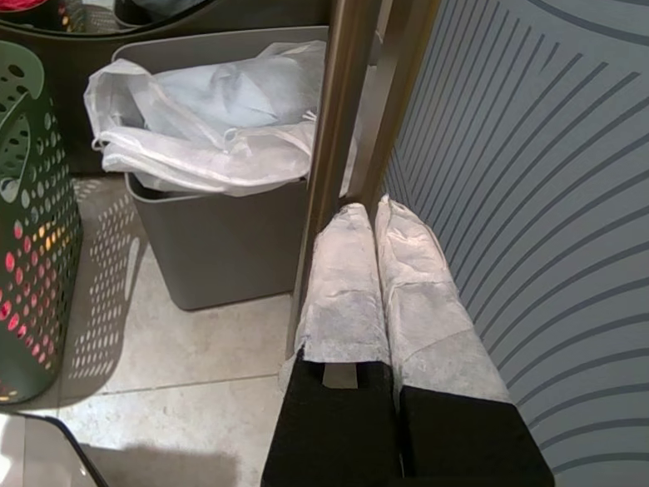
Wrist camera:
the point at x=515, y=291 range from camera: 11.9 in
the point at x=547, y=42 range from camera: 9.6 in
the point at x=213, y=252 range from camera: 26.3 in
